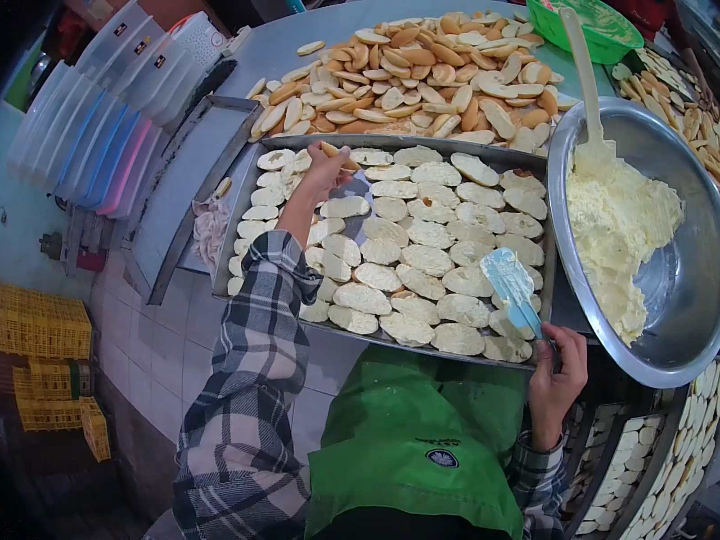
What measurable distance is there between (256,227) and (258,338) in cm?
33.2

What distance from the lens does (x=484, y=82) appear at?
18.31 inches

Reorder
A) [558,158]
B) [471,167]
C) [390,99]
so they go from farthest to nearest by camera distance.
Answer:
1. [390,99]
2. [471,167]
3. [558,158]

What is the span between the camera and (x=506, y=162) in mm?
421

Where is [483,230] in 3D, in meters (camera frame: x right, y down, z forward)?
(0.202, -0.066, 0.420)

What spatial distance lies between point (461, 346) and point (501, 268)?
0.176 meters

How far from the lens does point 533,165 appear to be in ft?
1.322

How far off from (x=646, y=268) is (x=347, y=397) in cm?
64.0

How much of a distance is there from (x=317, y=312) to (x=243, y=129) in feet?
1.629

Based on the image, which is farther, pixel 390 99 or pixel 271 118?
pixel 271 118

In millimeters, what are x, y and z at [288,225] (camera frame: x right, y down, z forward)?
(-100, -61, 373)

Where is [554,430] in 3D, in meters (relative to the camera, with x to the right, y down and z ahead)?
(0.212, 0.180, 0.213)

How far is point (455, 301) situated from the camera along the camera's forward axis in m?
0.407

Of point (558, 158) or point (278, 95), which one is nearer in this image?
point (558, 158)

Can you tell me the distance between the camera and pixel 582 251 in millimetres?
374

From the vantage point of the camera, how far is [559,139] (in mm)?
284

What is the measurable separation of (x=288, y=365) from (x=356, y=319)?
0.198 meters

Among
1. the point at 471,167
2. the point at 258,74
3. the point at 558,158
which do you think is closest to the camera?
the point at 558,158

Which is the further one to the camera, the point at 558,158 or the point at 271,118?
the point at 271,118

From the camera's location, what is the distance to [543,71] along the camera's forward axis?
0.436 metres

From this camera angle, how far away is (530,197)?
407 mm

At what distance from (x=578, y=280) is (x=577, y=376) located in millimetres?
112

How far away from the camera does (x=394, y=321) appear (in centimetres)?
43.4
